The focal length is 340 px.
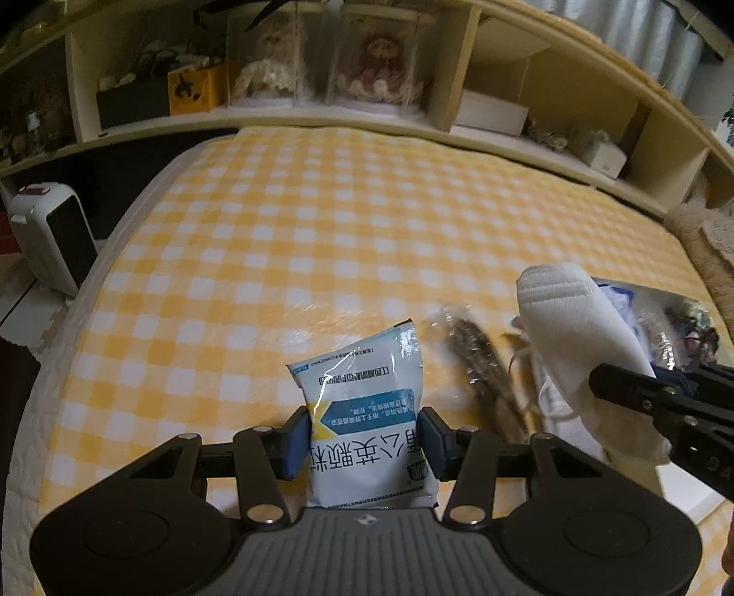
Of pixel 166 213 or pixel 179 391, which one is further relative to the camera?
pixel 166 213

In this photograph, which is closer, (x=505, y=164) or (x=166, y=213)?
(x=166, y=213)

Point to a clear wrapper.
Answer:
(482, 367)

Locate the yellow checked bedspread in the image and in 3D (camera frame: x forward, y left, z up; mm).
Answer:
[321, 239], at (316, 42, 91)

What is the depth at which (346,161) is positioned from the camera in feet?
1.38

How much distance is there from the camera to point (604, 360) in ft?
0.50

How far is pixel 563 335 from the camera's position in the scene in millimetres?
170

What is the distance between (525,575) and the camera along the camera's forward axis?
4.1 cm

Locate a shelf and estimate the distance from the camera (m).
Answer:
[367, 115], 0.516 m

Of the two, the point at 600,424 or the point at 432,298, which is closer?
the point at 600,424

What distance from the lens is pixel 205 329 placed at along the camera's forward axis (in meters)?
0.23

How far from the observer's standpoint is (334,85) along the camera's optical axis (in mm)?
512

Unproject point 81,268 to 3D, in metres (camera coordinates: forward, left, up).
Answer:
(0.462, 0.527, 0.123)

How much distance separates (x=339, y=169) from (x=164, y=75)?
0.43m

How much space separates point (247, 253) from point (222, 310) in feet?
0.22

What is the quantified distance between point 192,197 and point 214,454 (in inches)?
13.12

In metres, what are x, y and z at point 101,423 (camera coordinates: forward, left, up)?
(0.173, 0.177, -0.059)

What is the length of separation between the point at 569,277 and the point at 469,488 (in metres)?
0.15

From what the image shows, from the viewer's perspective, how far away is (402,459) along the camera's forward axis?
13.1 centimetres

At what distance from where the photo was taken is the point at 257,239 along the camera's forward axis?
0.30 m

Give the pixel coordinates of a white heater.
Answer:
[50,239]
